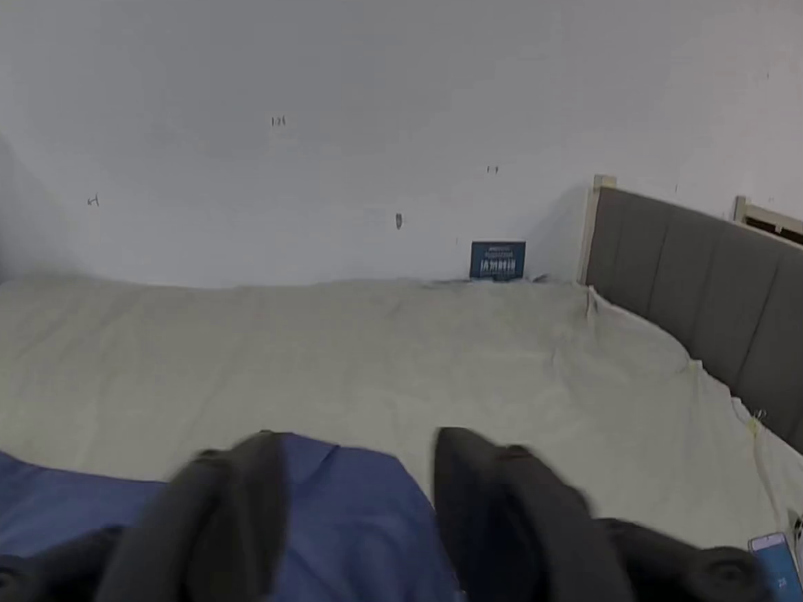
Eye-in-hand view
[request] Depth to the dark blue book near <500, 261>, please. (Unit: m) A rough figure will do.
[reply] 1.15m
